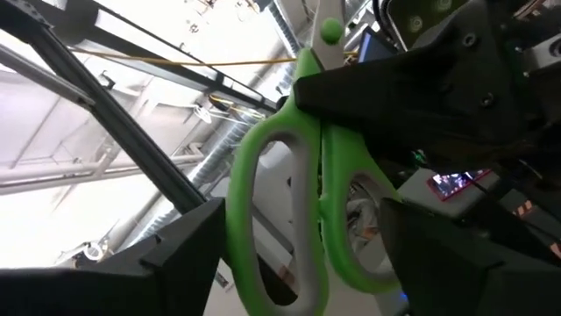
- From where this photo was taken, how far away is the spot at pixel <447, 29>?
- The camera sees the spot at pixel <447, 29> at a depth of 117 mm.
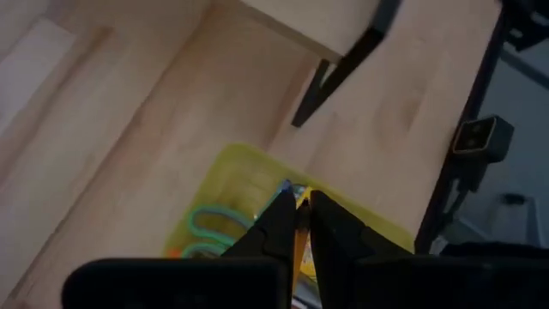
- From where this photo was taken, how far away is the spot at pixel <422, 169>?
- The camera sees the spot at pixel <422, 169> at a depth of 338 mm.
